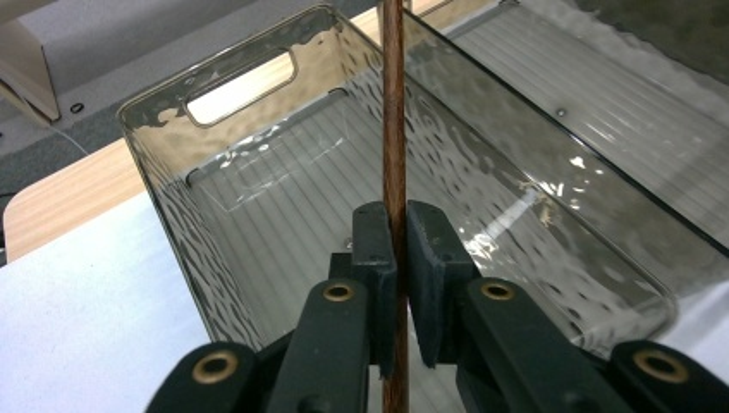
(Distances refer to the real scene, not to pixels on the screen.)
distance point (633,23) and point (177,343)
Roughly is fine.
Around 390 mm.
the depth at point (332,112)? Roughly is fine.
Around 302 mm.
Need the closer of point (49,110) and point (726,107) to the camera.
Point (726,107) is the nearer one.
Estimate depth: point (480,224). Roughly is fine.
I'd estimate 234 mm.
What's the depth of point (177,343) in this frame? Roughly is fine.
About 228 mm.
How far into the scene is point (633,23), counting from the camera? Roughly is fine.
278 mm or so.
